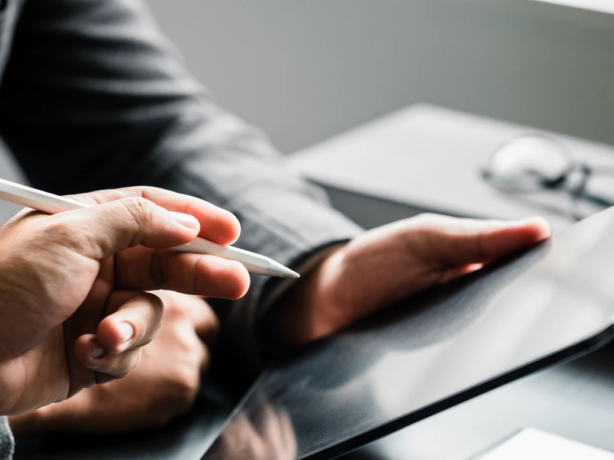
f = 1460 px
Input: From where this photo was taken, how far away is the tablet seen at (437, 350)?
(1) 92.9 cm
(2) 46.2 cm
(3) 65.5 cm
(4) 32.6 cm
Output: (3)
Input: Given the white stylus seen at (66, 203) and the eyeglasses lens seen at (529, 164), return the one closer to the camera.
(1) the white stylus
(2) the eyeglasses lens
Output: (1)
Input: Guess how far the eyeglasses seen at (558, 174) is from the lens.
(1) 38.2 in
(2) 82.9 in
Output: (1)
